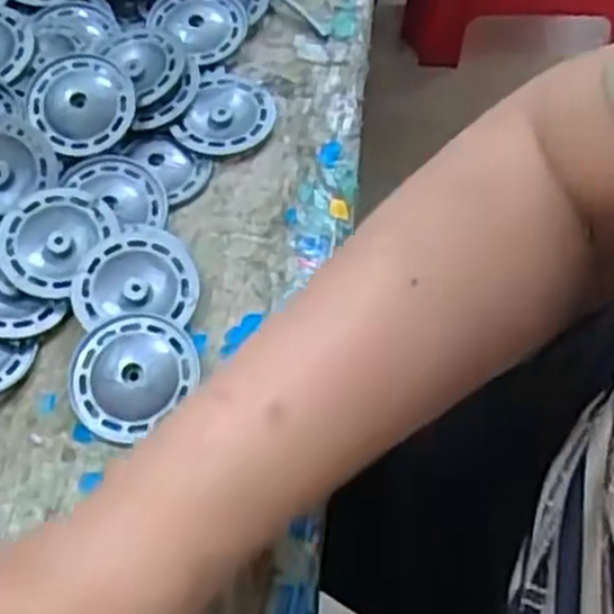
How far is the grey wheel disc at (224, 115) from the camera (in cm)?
48.3
